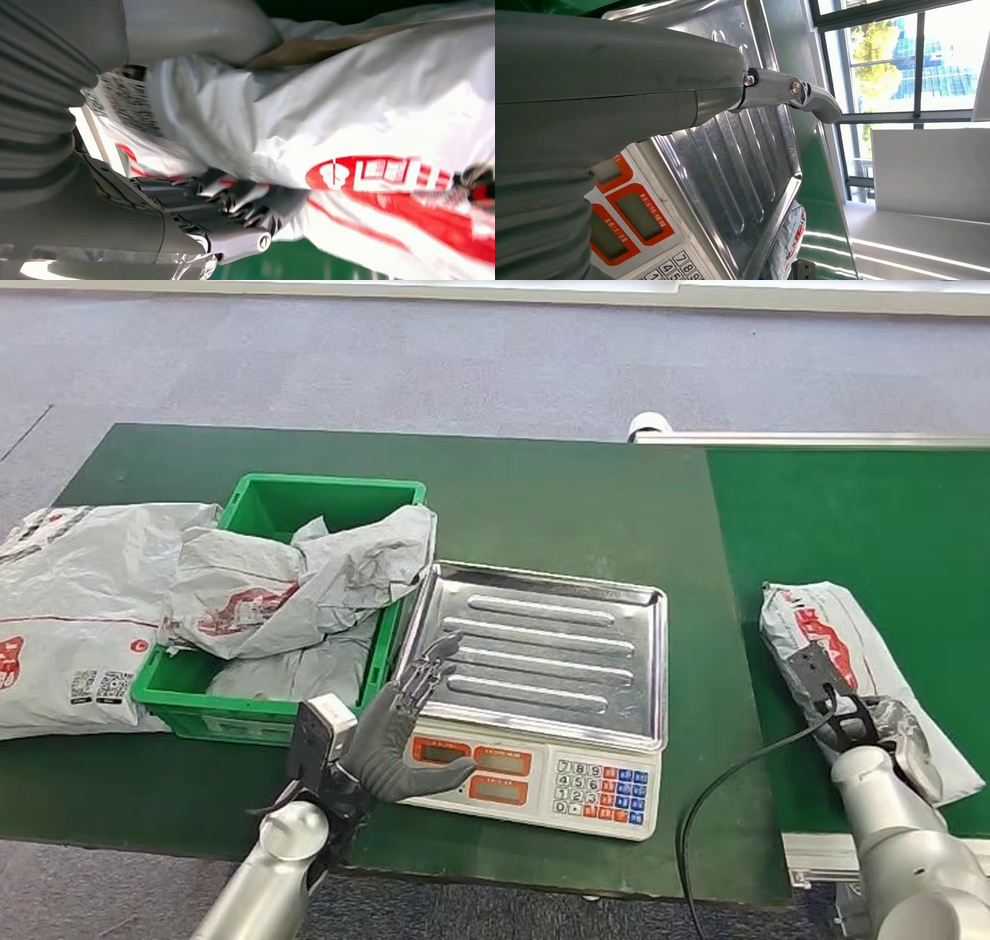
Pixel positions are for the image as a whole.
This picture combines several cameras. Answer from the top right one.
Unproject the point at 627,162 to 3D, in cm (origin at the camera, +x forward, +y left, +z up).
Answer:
(18.6, 8.7, -1.5)

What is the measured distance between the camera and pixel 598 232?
196 millimetres

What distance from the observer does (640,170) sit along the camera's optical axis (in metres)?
0.19

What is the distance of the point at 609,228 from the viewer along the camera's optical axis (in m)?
0.20

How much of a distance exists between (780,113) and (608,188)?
26.7cm

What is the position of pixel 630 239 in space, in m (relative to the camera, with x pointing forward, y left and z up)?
(0.210, 0.096, -0.083)

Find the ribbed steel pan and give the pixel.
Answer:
(740,174)

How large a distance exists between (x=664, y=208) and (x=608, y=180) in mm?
51

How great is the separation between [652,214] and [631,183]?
0.04 m

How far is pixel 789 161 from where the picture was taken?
416 millimetres

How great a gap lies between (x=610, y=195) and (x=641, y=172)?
28 millimetres

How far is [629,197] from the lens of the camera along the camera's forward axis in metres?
0.20

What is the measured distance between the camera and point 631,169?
0.619 ft

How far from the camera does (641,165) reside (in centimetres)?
19.2

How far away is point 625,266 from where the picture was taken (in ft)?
0.71
